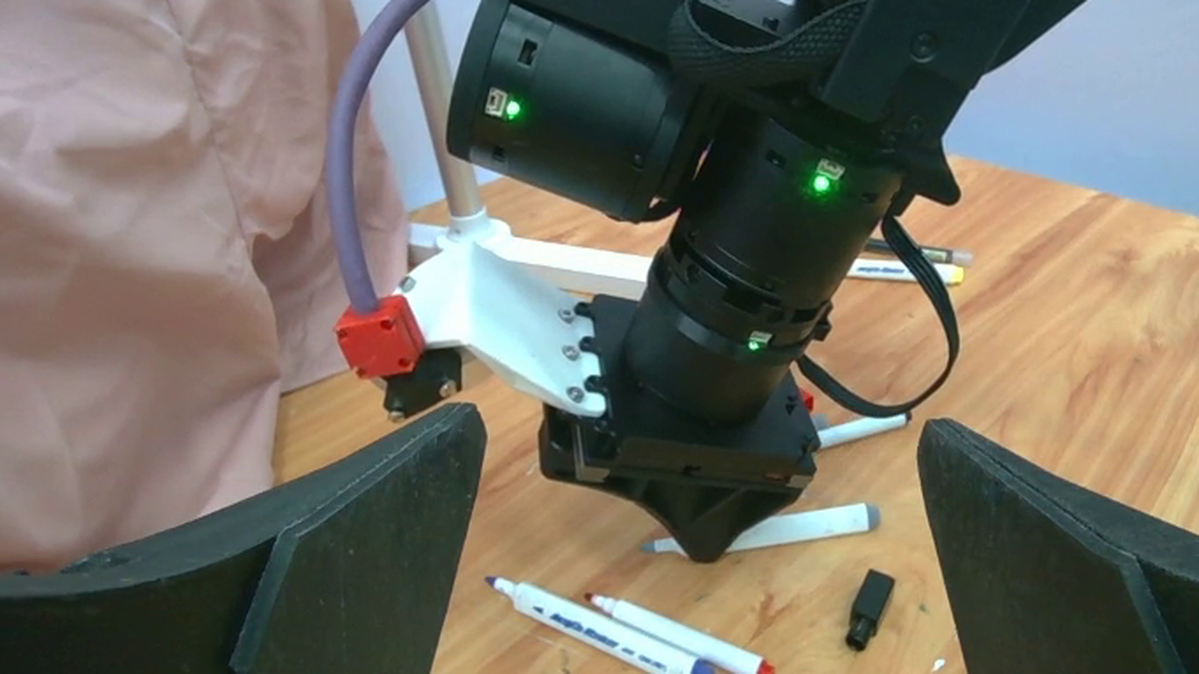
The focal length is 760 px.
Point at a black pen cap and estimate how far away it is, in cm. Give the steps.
Position in the image: (870, 609)
Opposite edges: (852, 649), (882, 574)
Size in the image = √((882 − 852)² + (649 − 574)²) = 81 px
Real size ≈ 3.4 cm
Distance = focal length × real size / size in the image = 760 × 3.4 / 81 = 31.9 cm
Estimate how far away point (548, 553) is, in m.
0.353
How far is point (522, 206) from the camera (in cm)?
67.2
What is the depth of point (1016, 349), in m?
0.467
